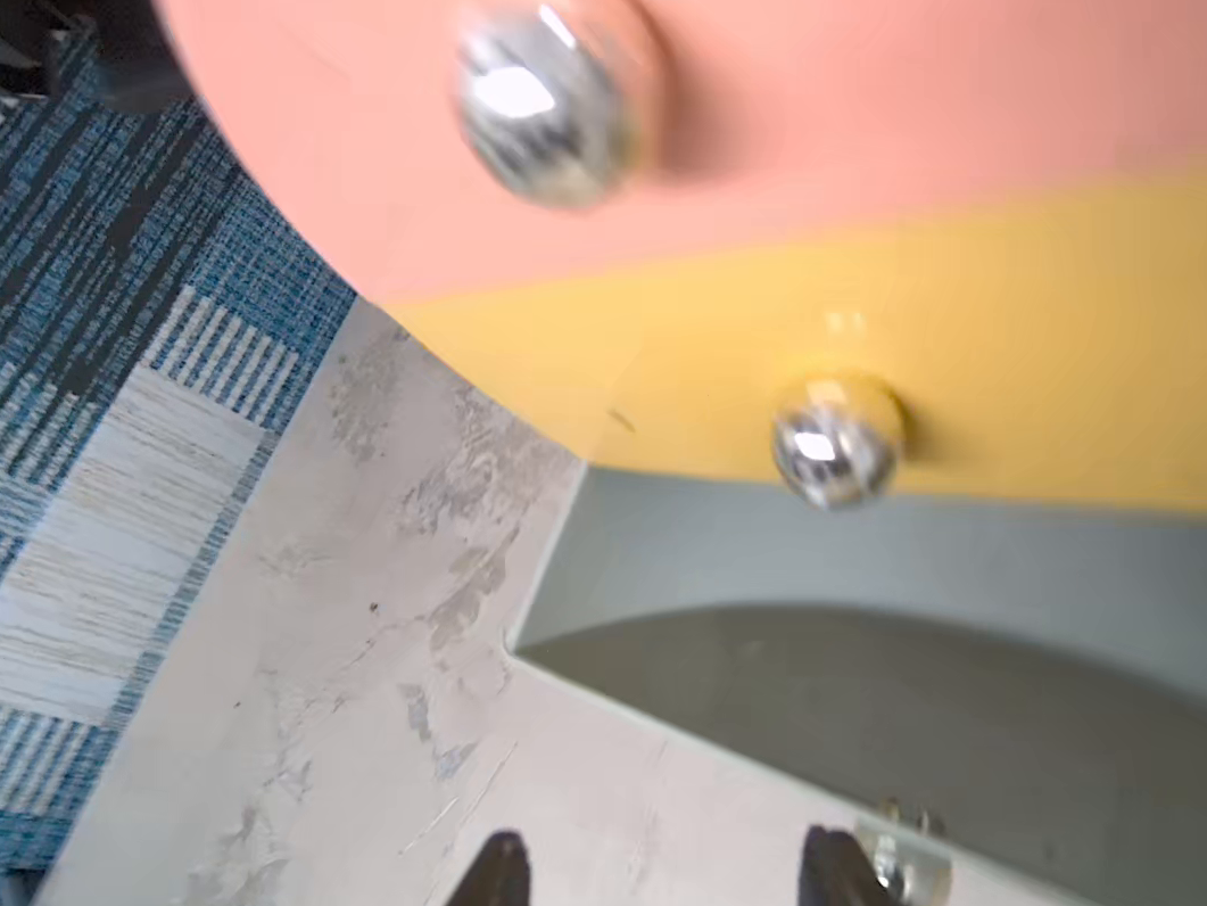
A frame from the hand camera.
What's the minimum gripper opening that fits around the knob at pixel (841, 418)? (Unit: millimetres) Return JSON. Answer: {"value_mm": 19}
